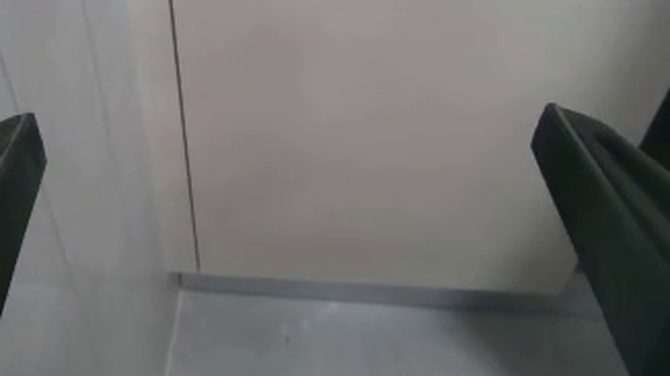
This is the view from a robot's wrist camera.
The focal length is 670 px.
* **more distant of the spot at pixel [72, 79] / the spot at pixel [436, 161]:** the spot at pixel [436, 161]
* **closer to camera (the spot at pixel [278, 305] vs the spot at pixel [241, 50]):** the spot at pixel [241, 50]
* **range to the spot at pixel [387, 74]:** 556 millimetres
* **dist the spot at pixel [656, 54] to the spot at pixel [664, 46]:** 9 millimetres
